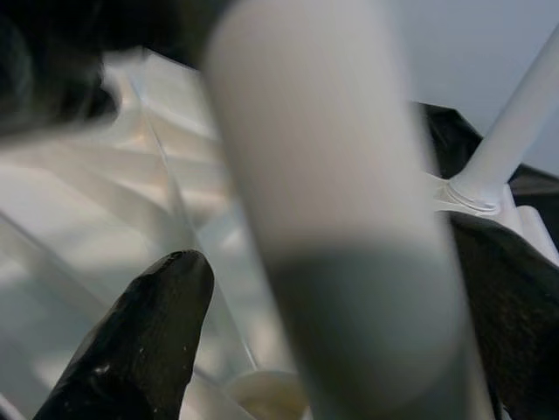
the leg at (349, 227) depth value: 0.06 m
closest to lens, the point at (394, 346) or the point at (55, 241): the point at (394, 346)
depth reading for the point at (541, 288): 0.06 m
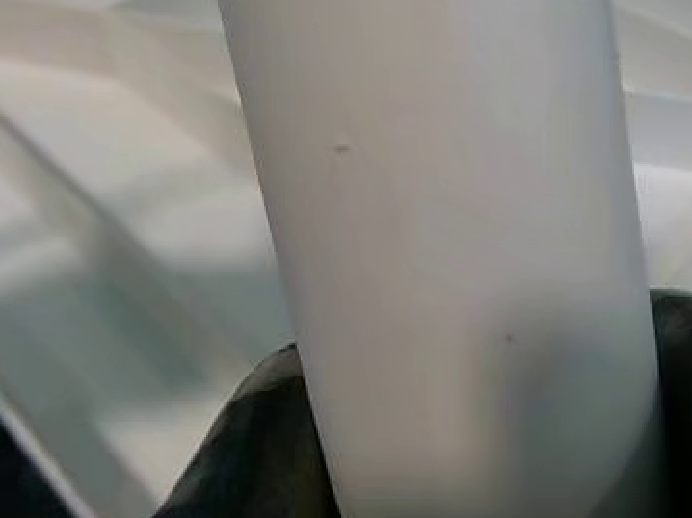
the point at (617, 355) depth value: 0.07 m
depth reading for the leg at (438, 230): 0.06 m
